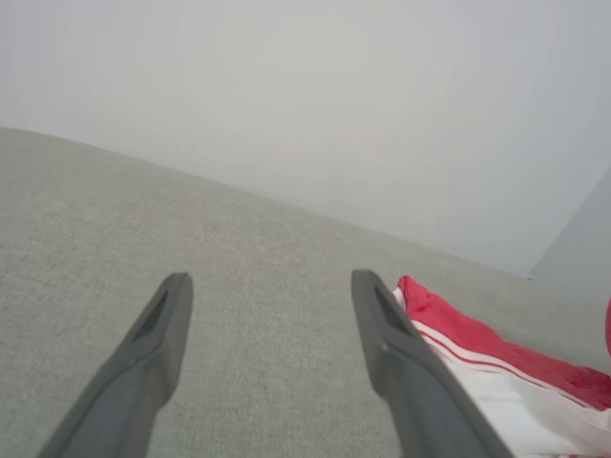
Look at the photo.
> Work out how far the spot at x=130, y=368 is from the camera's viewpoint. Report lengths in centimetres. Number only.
6.9
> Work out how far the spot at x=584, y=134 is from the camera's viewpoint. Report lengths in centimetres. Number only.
65.6
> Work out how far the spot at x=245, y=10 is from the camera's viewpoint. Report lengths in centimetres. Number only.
53.9
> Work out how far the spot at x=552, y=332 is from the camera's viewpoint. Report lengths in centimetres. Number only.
39.4
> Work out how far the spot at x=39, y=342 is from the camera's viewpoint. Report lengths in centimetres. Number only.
21.2
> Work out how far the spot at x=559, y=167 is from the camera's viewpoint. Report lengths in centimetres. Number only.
68.5
